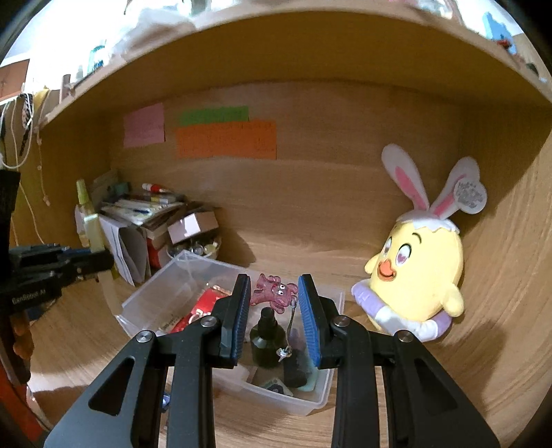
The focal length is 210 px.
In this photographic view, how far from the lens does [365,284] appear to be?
28.4 cm

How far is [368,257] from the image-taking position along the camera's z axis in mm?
367

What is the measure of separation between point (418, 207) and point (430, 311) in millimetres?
150

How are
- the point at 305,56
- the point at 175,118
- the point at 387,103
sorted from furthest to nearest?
the point at 175,118 → the point at 387,103 → the point at 305,56

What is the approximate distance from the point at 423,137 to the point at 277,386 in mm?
400

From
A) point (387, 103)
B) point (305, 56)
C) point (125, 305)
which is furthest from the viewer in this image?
point (387, 103)

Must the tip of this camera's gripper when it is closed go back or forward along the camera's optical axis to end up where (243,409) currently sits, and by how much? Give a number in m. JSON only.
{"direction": "forward", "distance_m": 0.049}

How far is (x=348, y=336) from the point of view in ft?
0.219

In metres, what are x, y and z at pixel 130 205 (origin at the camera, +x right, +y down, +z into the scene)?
(-0.277, -0.046, 0.350)

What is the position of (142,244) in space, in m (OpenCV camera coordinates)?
(-0.246, 0.029, 0.351)

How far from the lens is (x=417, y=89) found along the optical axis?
20.6 cm

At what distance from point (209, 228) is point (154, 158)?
212 millimetres

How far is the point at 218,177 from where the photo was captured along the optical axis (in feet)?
1.261

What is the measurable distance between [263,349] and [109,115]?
2.049 feet

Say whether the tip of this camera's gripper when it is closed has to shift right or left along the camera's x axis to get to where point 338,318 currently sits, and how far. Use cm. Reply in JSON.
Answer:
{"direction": "right", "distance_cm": 2.6}

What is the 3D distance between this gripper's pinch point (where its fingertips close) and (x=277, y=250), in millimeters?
286

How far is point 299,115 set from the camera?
298mm

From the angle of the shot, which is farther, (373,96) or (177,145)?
(177,145)

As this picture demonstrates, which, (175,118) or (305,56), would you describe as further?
(175,118)

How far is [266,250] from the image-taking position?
1.382ft

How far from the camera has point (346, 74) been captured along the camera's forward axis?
21.9 cm

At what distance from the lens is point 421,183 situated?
0.247 m

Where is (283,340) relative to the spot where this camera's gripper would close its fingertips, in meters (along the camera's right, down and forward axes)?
(0.012, 0.091, 0.089)

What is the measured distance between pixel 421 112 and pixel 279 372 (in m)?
0.422

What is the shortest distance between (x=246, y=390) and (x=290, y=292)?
0.125 metres

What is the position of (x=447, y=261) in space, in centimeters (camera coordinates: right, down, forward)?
(20.6, 3.8, 18.5)

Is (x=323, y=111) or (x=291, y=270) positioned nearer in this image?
(x=323, y=111)
